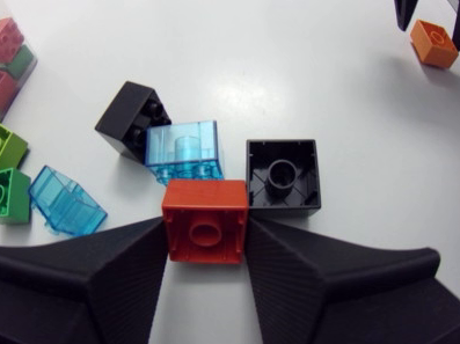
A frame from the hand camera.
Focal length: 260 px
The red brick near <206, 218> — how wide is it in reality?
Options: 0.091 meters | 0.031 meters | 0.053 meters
0.031 meters
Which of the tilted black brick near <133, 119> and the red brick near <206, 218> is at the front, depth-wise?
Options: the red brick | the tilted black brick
the red brick
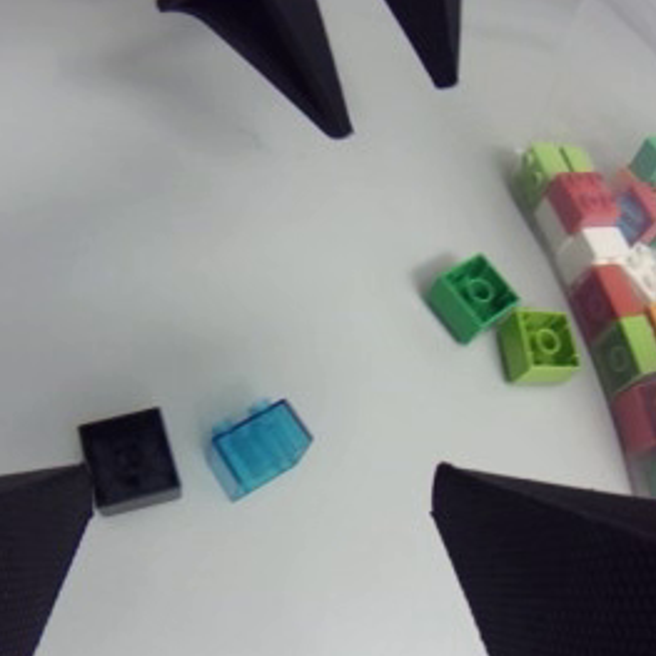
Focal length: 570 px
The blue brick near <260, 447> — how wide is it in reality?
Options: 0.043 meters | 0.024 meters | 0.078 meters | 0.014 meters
0.024 meters
